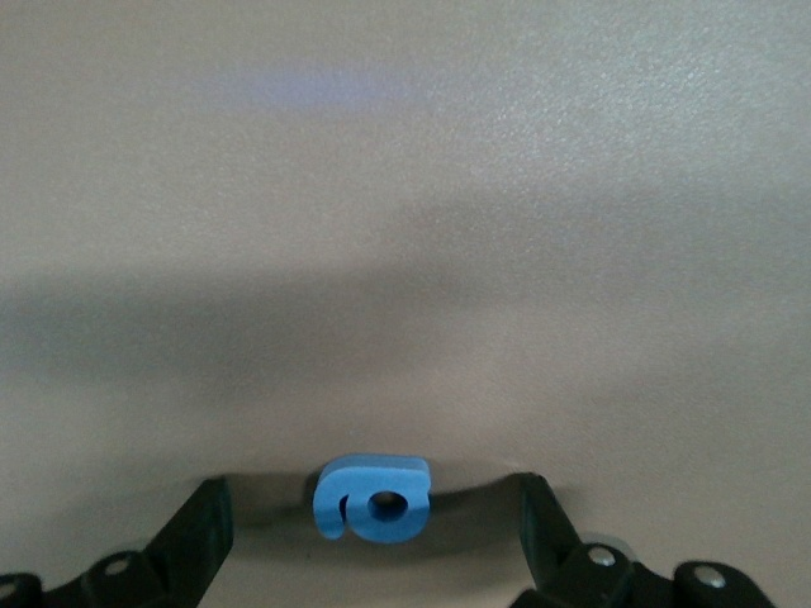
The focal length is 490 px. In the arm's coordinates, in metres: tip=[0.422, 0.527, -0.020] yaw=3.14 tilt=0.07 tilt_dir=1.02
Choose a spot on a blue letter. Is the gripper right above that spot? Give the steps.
Blue letter: at (373, 500)
Where the gripper would land: (376, 484)
Error right in the picture ≈ 0.001 m
Error up in the picture ≈ 0.006 m, after correcting for the viewing angle (in raw pixels, the point is below the landing spot)
Picture right, in the arm's axes = (cos(yaw), sin(yaw)) = (cos(3.14), sin(3.14)) = (-1.000, 0.002)
Picture up, in the arm's axes = (-sin(yaw), cos(yaw)) = (-0.002, -1.000)
Move = error right × picture right + error up × picture up = 0.001 × (-1.000, 0.002) + 0.006 × (-0.002, -1.000) = (-0.001, -0.006) m
New position = tip + move = (0.422, 0.527) + (-0.001, -0.006) = (0.421, 0.521) m
Length of the move = √((-0.001)² + (-0.006)²) = 0.006 m
Lined up (within 0.02 m)? 0.006 < 0.02, so yes
